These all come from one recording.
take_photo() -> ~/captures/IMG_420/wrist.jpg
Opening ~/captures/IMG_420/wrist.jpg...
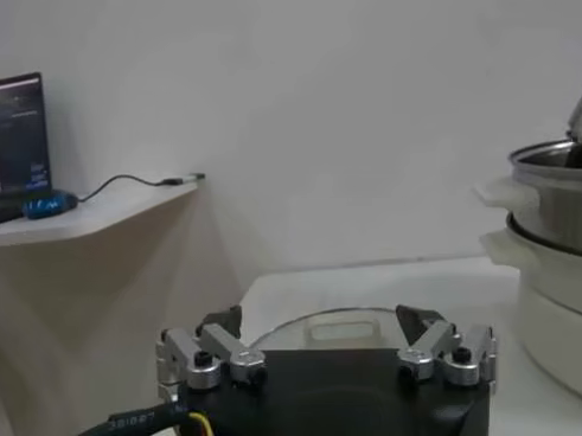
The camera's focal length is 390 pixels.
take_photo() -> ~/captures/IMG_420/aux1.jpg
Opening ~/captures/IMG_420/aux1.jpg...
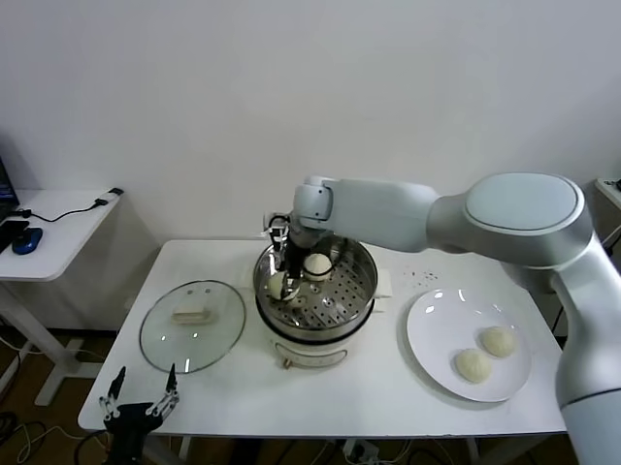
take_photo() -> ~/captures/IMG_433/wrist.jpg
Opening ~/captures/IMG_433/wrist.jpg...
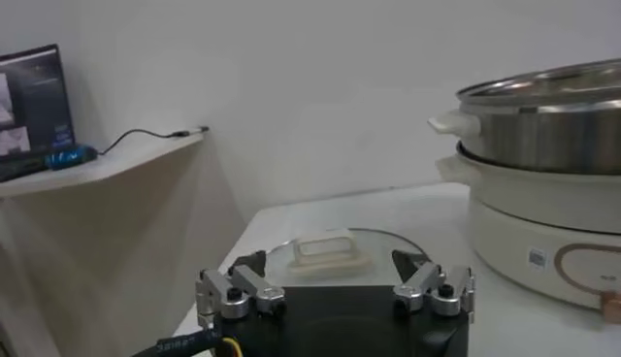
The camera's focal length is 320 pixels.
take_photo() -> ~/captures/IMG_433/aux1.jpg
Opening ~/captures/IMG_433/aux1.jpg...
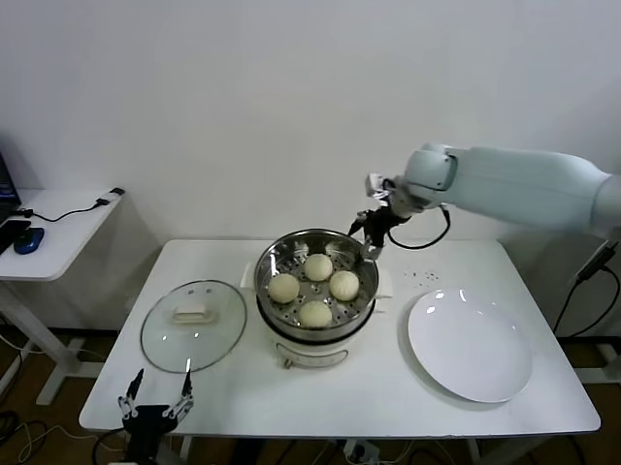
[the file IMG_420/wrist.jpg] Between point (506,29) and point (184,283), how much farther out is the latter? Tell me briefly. Something like 8.7 inches.
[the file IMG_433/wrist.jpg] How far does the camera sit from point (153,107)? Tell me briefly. About 29.8 inches.
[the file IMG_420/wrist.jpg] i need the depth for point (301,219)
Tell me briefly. Roughly 30.3 inches from the viewpoint.
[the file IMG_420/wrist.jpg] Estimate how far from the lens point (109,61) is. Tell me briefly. Looks like 30.5 inches.
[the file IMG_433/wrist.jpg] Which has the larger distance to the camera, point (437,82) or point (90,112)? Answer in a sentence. Point (90,112) is deeper.
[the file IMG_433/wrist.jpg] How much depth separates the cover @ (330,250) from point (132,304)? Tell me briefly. Roughly 19.0 inches farther from the camera.
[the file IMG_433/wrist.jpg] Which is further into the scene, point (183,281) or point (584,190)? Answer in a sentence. Point (183,281) is deeper.
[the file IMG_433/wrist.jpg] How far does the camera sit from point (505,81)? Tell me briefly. Maybe 18.8 inches.
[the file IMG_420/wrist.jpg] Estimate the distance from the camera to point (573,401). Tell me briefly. Roughly 13.9 inches from the viewpoint.
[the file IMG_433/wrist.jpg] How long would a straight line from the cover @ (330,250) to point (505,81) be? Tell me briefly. About 14.4 inches.
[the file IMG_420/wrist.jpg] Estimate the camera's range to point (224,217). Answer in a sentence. I'd estimate 31.4 inches.
